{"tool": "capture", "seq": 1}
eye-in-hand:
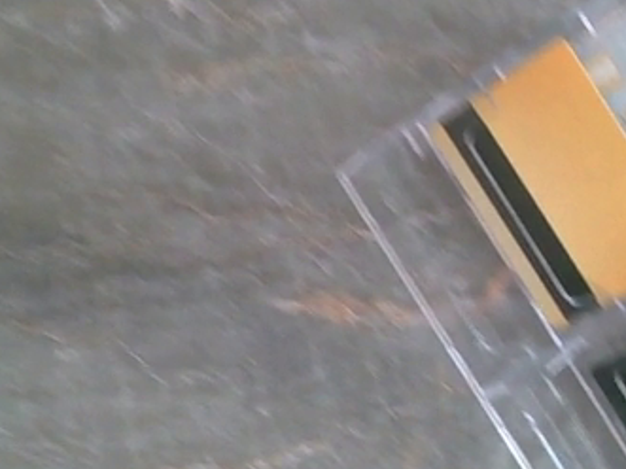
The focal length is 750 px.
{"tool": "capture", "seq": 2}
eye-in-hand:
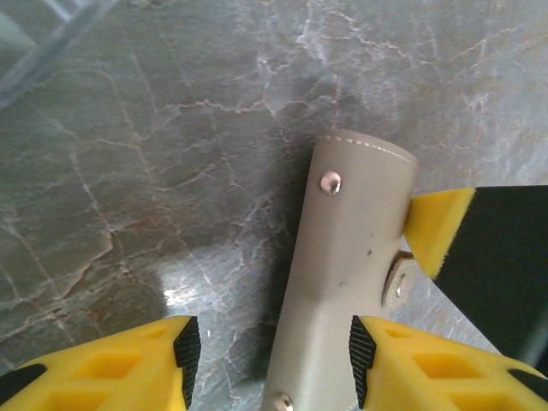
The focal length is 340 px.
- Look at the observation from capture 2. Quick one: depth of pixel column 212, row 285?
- 10.7 cm.
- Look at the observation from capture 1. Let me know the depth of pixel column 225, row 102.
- 27.0 cm.
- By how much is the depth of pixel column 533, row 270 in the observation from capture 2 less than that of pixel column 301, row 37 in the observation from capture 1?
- 19.5 cm.
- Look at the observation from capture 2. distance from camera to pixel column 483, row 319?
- 10.8 cm.
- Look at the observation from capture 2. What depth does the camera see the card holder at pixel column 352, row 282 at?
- 11.0 cm.
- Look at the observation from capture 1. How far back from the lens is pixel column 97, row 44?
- 25.4 cm.
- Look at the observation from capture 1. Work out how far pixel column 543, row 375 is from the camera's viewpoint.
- 29.4 cm.
